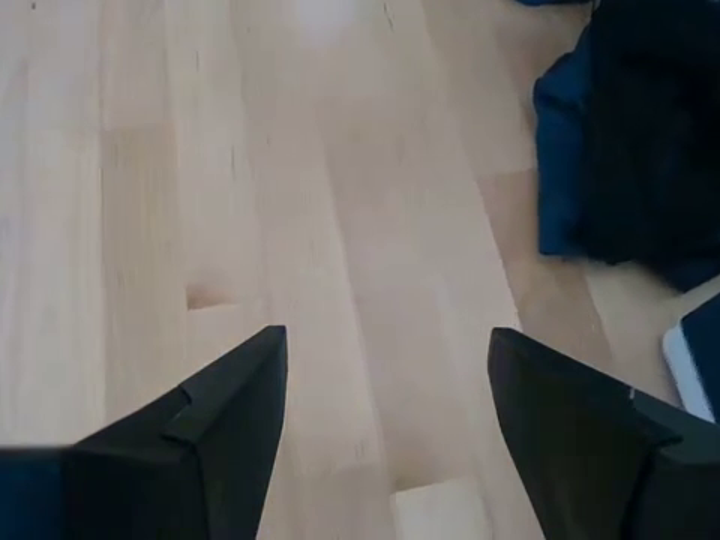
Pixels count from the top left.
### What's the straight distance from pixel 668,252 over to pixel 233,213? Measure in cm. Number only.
25

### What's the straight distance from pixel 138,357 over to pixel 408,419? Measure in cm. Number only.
15

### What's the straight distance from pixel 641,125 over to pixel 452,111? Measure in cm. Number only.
12

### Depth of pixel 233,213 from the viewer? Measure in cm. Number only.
30

